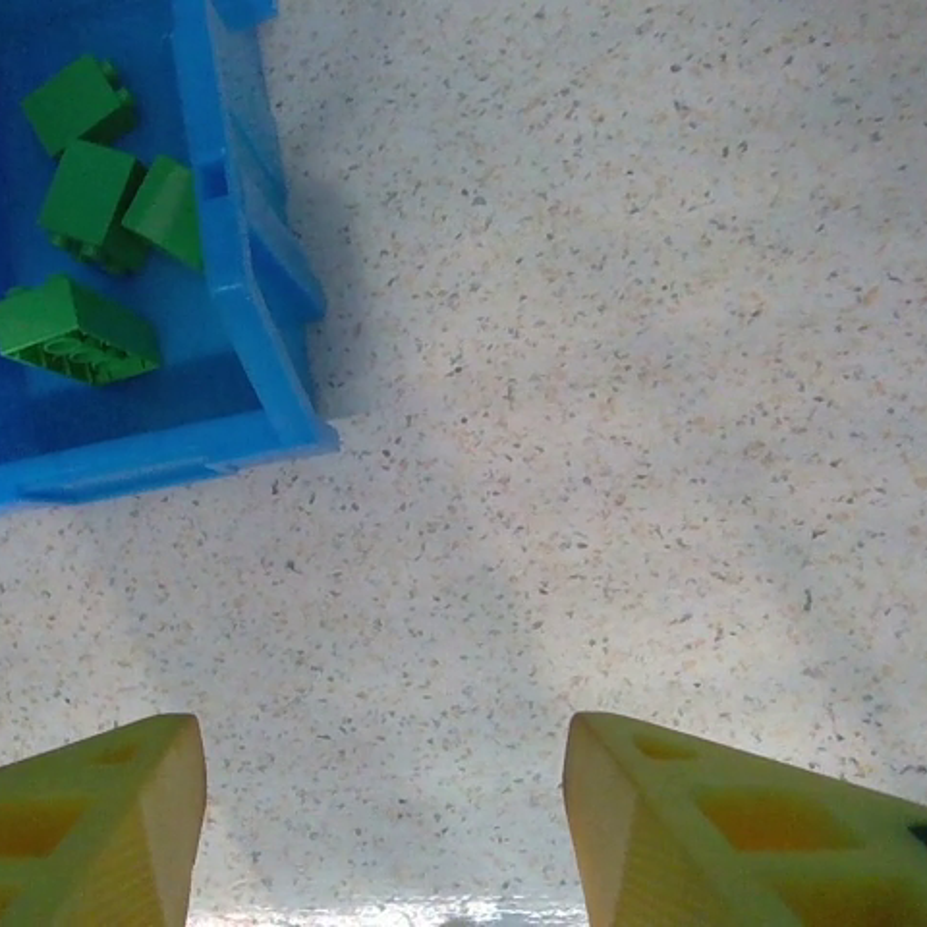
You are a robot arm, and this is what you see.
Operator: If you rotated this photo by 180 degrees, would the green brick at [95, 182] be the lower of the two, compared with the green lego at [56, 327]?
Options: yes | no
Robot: yes
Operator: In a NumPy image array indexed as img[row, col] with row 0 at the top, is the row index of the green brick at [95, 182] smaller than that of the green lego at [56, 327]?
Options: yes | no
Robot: yes
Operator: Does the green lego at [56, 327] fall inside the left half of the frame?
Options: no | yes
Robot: yes
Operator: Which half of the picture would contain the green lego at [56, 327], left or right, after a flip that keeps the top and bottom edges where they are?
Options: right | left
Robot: right
